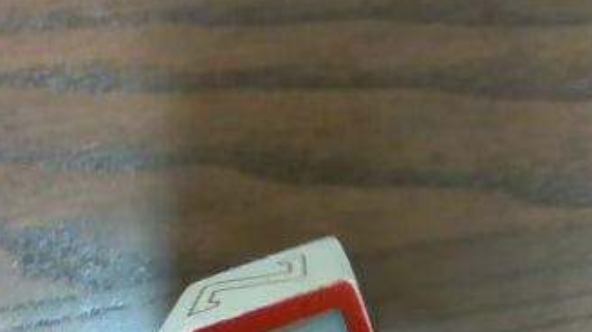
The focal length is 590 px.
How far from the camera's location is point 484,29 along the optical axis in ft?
0.351

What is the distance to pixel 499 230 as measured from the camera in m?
0.109

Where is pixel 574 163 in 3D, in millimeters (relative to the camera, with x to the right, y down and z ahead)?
(53, -1, 109)

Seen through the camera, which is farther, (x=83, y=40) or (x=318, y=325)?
(x=83, y=40)

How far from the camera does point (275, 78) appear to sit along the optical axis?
0.351 ft

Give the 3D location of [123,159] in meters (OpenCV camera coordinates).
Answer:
(-0.031, -0.001, 0.108)

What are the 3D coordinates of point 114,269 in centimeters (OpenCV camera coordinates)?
(-3.3, 1.9, 10.9)

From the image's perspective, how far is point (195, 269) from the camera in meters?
0.109

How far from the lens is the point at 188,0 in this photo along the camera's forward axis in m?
0.106

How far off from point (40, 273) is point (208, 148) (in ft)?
0.126

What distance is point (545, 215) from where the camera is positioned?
109 millimetres

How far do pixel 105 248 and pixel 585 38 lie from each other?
97 mm

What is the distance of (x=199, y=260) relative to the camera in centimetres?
10.9

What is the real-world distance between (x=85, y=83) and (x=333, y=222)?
51mm

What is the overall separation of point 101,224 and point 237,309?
0.124 feet

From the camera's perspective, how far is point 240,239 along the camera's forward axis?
109 mm

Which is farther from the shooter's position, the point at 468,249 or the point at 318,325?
the point at 468,249

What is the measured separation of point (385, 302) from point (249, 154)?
3.8cm

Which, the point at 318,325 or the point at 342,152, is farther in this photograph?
the point at 342,152

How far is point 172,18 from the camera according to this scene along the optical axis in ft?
0.348

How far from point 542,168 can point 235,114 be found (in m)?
0.058
